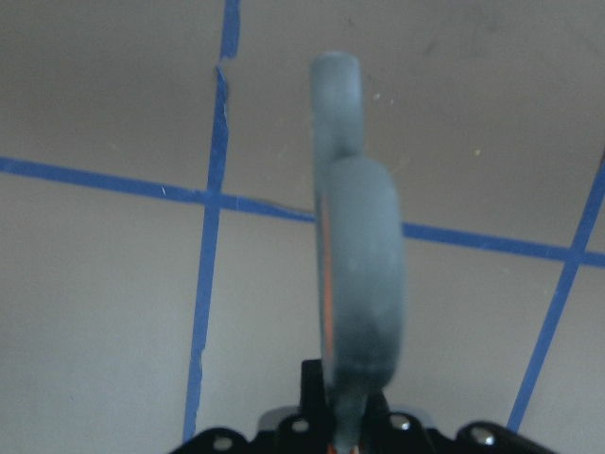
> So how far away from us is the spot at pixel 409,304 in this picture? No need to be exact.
30 cm
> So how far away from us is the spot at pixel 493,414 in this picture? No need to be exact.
32 cm
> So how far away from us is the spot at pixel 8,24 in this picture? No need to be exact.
25 cm
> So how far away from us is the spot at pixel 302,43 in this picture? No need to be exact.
25 cm
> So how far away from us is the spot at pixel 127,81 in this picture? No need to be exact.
26 cm
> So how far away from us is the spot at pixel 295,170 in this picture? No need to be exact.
27 cm
